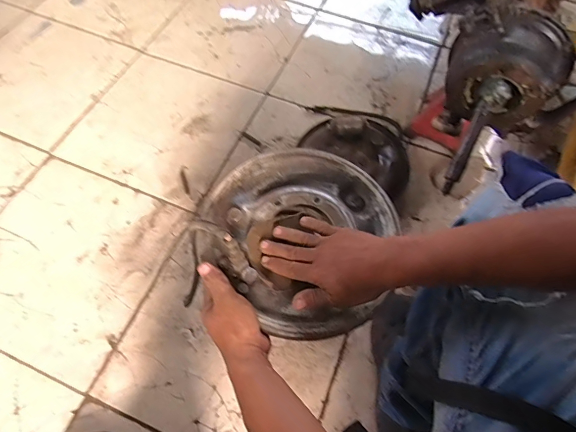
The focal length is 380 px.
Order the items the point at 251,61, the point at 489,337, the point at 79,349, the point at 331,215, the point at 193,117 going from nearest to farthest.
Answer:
the point at 489,337
the point at 331,215
the point at 79,349
the point at 193,117
the point at 251,61

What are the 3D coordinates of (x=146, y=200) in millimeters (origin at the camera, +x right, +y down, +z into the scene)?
(-331, -37, 878)

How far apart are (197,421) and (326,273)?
1.446 feet

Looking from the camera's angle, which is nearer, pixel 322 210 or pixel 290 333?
pixel 290 333

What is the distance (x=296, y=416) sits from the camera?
37.0 centimetres

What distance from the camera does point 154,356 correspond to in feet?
2.403

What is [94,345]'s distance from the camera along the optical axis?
734 millimetres

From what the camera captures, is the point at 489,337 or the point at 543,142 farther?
the point at 543,142

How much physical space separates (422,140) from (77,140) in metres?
0.880

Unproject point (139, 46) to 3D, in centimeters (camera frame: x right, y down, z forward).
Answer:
(-43.8, -50.0, 109.5)

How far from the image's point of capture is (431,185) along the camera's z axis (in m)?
0.930

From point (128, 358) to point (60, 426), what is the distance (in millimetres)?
150

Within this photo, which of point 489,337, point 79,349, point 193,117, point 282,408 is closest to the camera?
point 282,408

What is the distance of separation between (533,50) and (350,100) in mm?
508

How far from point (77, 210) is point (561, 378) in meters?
0.909

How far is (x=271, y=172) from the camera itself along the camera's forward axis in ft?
1.862

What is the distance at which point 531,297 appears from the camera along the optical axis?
0.405 m

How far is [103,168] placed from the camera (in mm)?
908

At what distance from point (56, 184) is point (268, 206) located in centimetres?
63.0

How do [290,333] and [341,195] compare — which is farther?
[341,195]

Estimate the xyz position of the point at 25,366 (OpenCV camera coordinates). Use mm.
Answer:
(-496, 283, 714)

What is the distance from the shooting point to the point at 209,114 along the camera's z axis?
3.267ft

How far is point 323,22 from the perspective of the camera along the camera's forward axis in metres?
1.166
